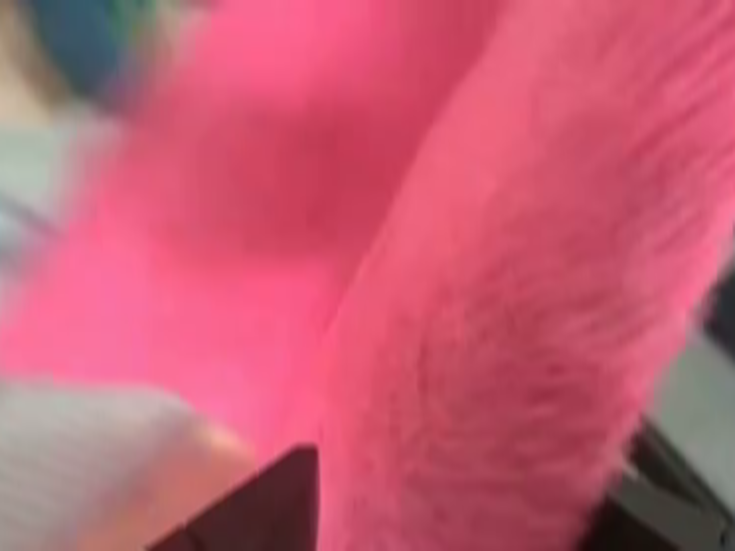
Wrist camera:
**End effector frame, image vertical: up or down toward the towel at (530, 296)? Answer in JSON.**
{"value": "up"}

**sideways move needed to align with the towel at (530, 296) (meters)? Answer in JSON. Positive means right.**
{"right_m": 0.01}

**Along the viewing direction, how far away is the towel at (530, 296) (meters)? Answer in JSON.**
{"value_m": 0.08}

